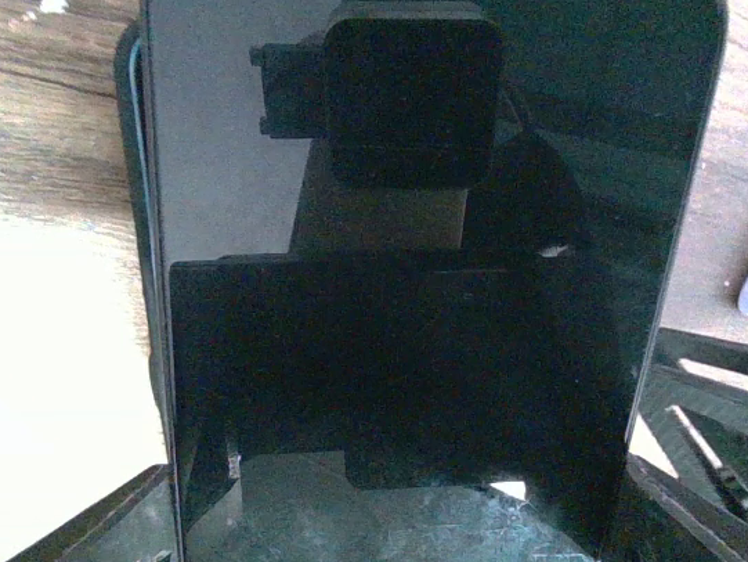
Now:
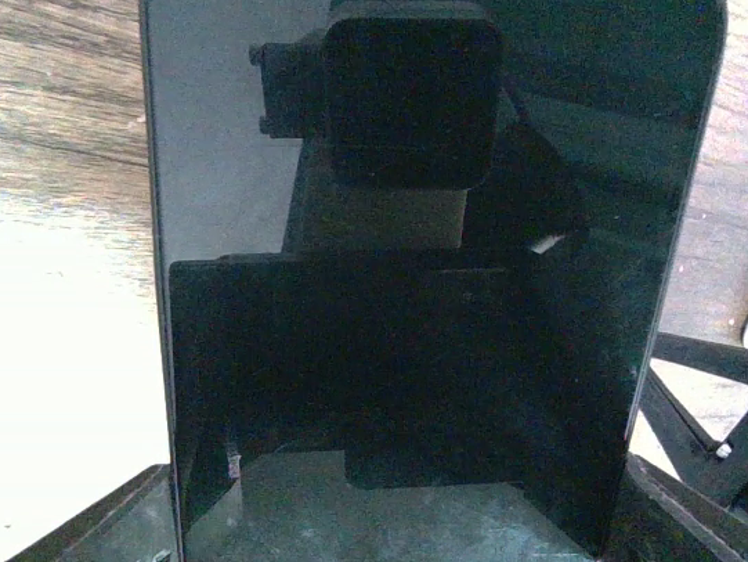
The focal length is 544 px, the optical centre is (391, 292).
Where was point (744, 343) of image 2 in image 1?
[739, 307]
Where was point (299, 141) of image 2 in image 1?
moved
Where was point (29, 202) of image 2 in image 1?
out of view
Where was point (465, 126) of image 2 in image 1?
moved
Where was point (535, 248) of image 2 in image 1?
moved
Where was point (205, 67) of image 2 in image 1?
moved
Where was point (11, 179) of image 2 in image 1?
out of view
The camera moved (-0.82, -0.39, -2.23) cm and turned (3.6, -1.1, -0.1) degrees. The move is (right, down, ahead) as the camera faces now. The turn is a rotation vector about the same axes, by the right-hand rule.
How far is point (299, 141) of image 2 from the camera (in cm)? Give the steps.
Match in image 1: it moved, so can't triangulate
Depth ≈ 6.5 cm
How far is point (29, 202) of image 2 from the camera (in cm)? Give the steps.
Match in image 1: out of view, so can't triangulate
Depth ≈ 13.6 cm
